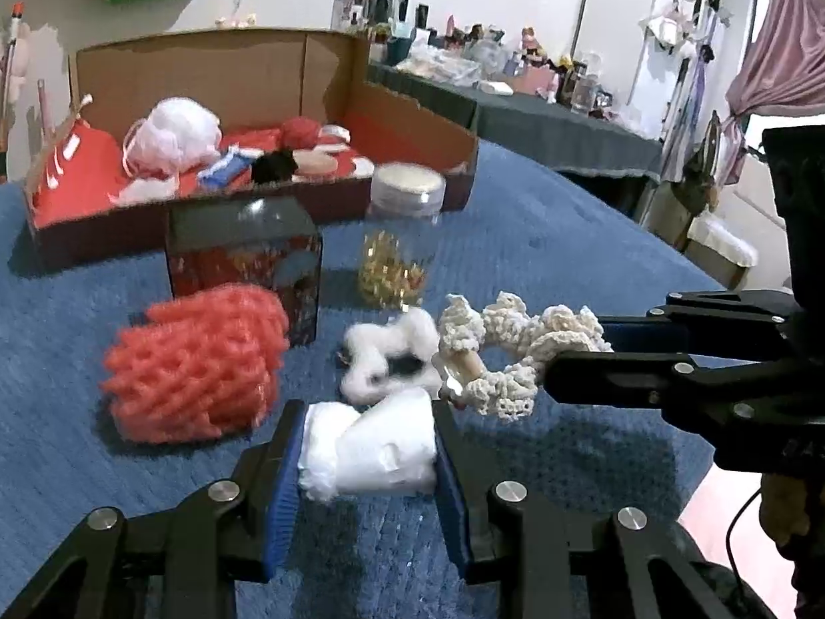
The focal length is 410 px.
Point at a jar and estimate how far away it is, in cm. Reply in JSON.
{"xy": [406, 194], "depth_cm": 20.2}
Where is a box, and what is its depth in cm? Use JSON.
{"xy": [262, 242], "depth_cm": 16.5}
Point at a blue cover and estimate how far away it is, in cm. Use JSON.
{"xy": [21, 434], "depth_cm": 13.3}
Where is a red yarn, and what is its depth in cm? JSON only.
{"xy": [195, 374], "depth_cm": 13.7}
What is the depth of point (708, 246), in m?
1.671
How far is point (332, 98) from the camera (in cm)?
49.2
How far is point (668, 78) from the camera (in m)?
1.389
